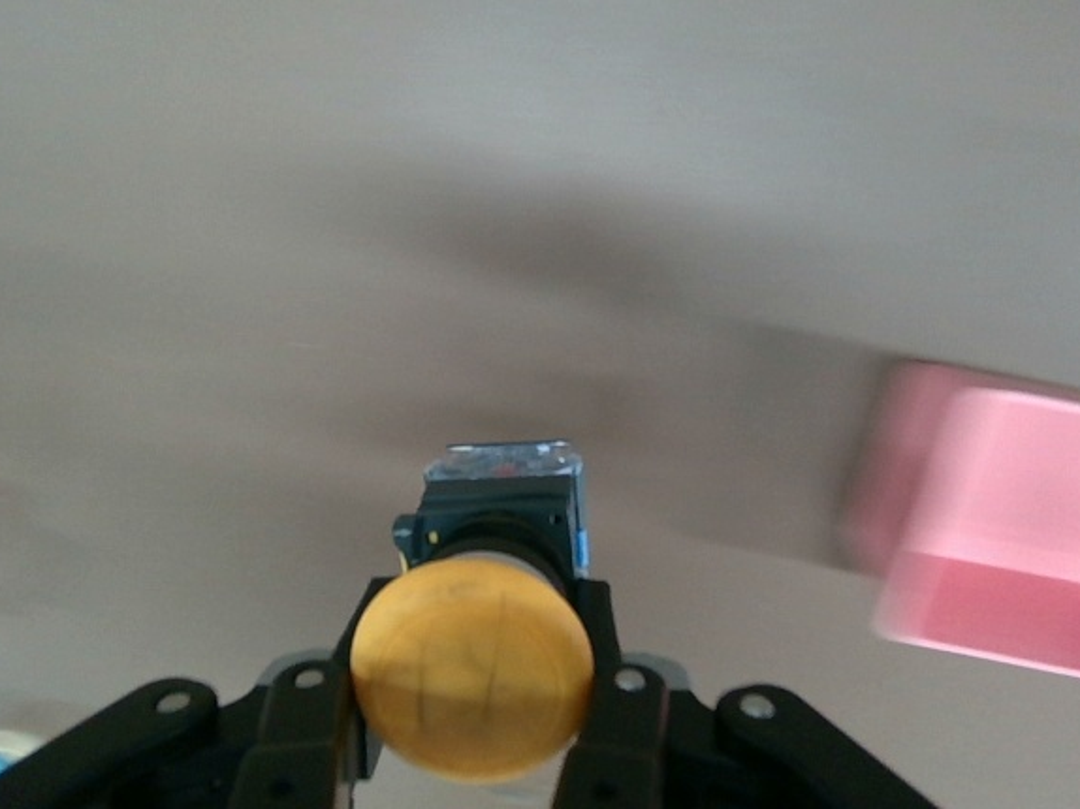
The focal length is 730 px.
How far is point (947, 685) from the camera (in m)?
0.375
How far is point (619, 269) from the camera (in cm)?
32.9
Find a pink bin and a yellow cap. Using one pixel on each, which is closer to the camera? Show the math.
Pink bin: at (1007, 548), depth ≈ 35.3 cm
Yellow cap: at (475, 663), depth ≈ 11.3 cm
Comparison: 11.3 < 35.3
Closer: yellow cap
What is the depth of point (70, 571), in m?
0.379
